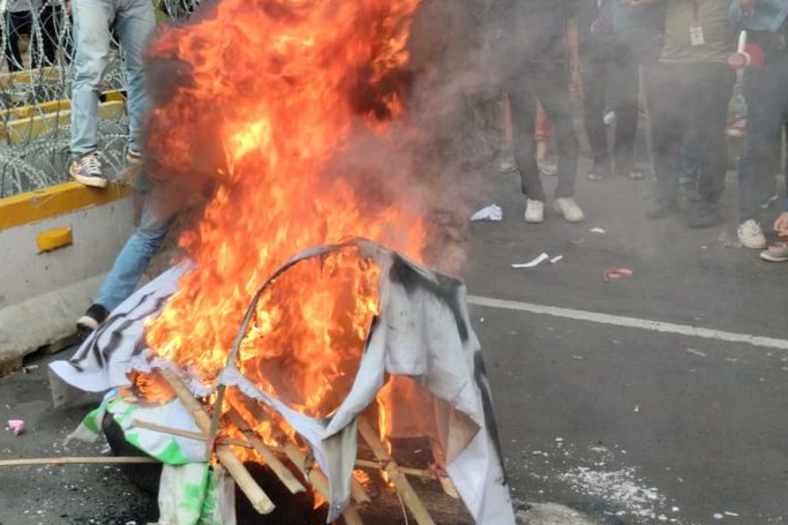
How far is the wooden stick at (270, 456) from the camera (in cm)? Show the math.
Endpoints: (227, 413), (302, 492)
Physical size ≈ 35.7 cm
Apparent size = √((302 − 227)² + (492 − 413)²) = 109 px
Focal length ≈ 1110 px
Distance from the camera = focal length × physical size / apparent size = 1110 × 35.7 / 109 = 363.6 cm
